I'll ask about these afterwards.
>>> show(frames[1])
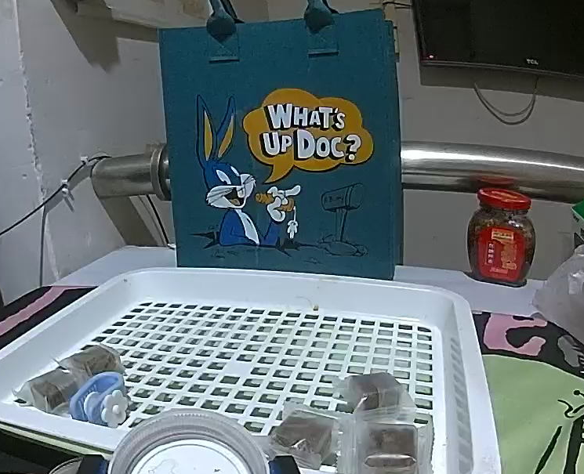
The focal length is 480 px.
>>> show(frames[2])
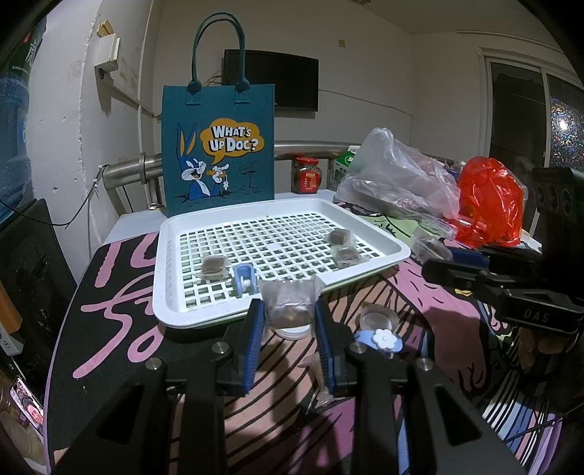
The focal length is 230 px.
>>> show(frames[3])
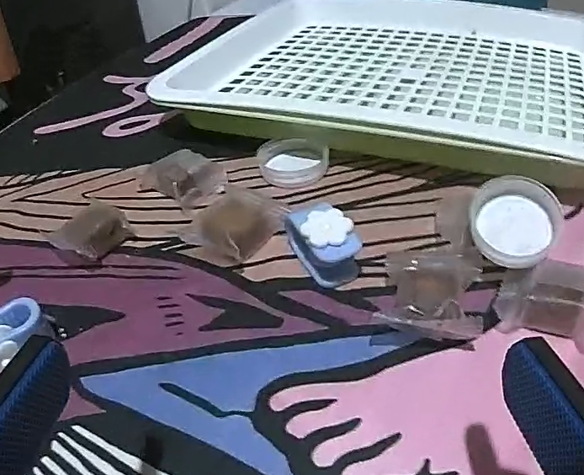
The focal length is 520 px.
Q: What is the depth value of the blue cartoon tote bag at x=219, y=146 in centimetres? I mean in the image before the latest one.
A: Roughly 44.7 cm
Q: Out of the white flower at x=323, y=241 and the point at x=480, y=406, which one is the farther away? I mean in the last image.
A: The white flower at x=323, y=241
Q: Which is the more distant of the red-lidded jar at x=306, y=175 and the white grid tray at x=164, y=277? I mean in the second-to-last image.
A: The red-lidded jar
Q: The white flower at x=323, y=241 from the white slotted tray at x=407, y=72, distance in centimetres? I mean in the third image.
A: Roughly 21.6 cm
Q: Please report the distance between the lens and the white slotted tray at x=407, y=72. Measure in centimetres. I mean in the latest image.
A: Roughly 37.4 cm
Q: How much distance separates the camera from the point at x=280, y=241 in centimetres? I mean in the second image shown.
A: Roughly 34.0 cm
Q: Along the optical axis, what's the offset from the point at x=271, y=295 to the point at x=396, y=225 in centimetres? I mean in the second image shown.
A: Roughly 32.2 cm
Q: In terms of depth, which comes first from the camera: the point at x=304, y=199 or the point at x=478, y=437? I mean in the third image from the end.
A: The point at x=478, y=437
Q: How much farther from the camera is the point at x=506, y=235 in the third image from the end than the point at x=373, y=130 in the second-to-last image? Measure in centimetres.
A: 6.9 cm
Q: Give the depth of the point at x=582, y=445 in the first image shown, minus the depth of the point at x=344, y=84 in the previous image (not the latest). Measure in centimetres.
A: -137.2 cm
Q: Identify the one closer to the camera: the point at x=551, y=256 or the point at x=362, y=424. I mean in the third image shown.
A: The point at x=362, y=424
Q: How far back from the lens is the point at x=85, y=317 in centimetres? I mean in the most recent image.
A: Roughly 22.4 cm
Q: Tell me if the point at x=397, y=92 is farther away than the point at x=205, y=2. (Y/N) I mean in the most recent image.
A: N
